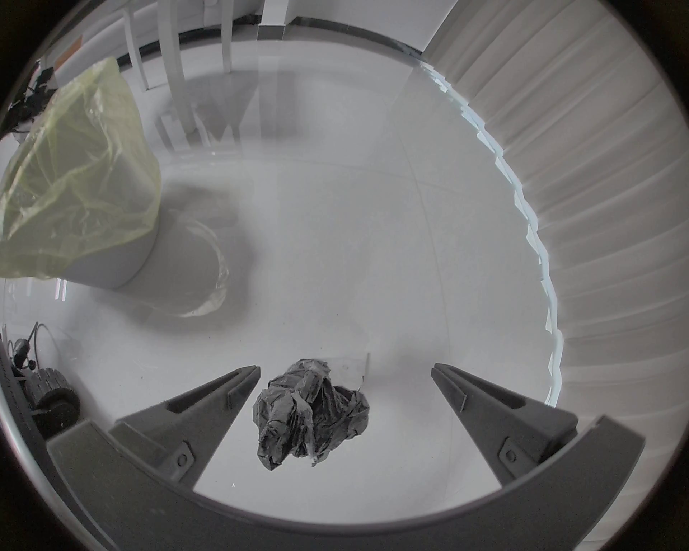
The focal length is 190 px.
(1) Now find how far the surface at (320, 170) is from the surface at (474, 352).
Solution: 49.7 cm
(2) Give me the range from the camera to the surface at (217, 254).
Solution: 24.3 cm
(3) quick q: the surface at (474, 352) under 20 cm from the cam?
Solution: nope
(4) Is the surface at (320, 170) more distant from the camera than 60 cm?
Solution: nope
